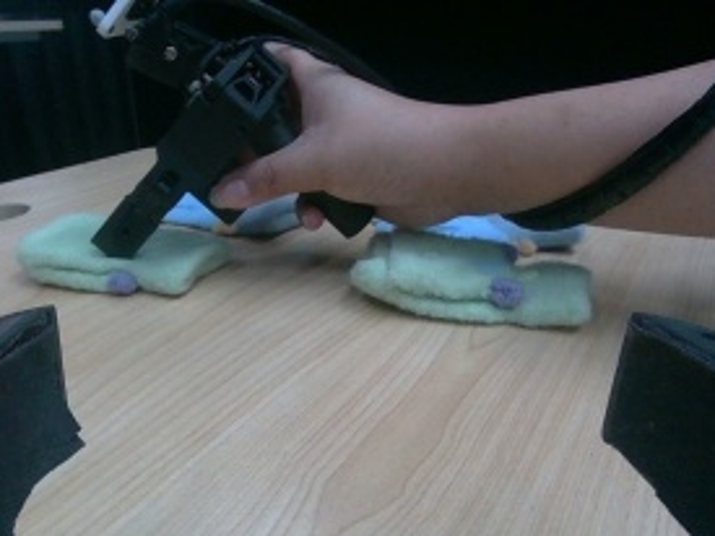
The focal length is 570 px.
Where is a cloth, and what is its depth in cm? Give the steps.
Position in the image: (58, 256)
Edges: (20, 245), (219, 265)
Apparent size = √((219 - 20)² + (265 - 245)²) = 200 px
Actual size ≈ 11.4 cm
Depth = focal length · actual size / apparent size = 570 · 11.4 / 200 = 32.5 cm
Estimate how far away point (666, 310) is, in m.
0.285
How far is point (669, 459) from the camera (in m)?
0.081
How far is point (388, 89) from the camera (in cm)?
29.5
